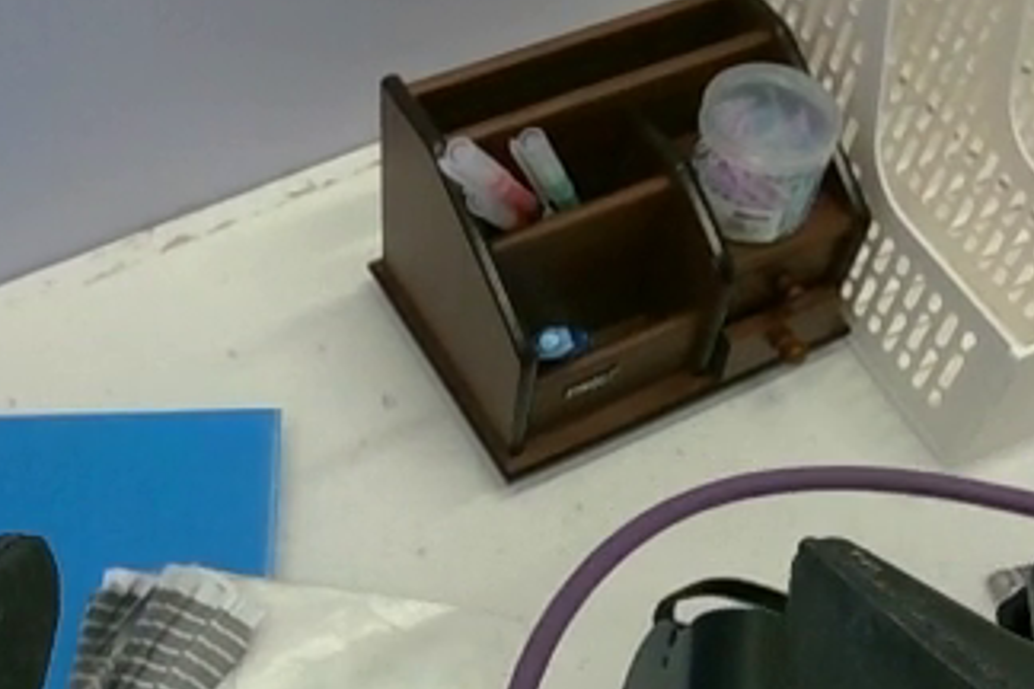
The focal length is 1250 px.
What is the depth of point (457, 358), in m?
0.575
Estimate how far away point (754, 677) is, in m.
0.269
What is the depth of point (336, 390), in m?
0.601
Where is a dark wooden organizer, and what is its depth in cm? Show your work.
Position in the image: (684, 311)
Opposite edges: (539, 46), (682, 404)
Size in pixels = sqrt((682 - 539)^2 + (404 - 46)^2) = 386 px
Real size: about 17.7 cm
Distance from the camera = focal length * real size / size in pixels = 1250 * 17.7 / 386 = 57.3 cm
